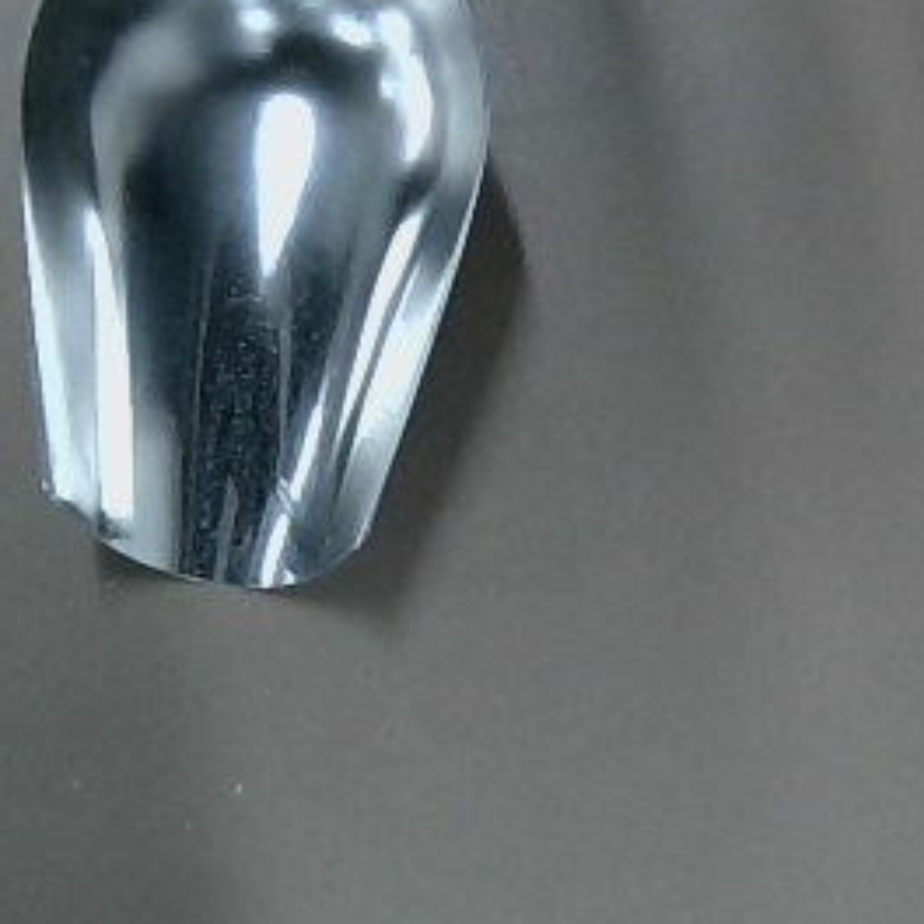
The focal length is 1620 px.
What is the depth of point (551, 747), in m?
0.36
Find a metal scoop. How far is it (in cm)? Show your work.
Pixel: (253, 260)
Edges: (22, 164), (484, 164)
Size in pixels = 484 − 22 = 462 px
True size ≈ 9.5 cm
Depth = focal length × true size ÷ size in pixels = 1620 × 9.5 ÷ 462 = 33.3 cm
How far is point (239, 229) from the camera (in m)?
0.34
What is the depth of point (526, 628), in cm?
36.3
